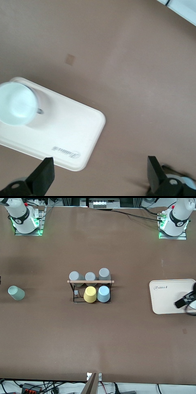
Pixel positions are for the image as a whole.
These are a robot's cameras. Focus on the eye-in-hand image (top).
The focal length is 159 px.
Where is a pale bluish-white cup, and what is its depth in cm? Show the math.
Location: (13, 103)
Edges: (1, 121), (25, 86)
Size in the image = √((25 - 1)² + (121 - 86)²) = 42 px
Actual size ≈ 11.7 cm
Depth = focal length × actual size / size in the image = 159 × 11.7 / 42 = 44.3 cm
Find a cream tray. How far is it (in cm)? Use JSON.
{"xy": [78, 135], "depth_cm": 50.8}
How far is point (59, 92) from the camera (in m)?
0.49
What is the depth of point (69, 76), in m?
0.48
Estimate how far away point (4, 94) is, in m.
0.44
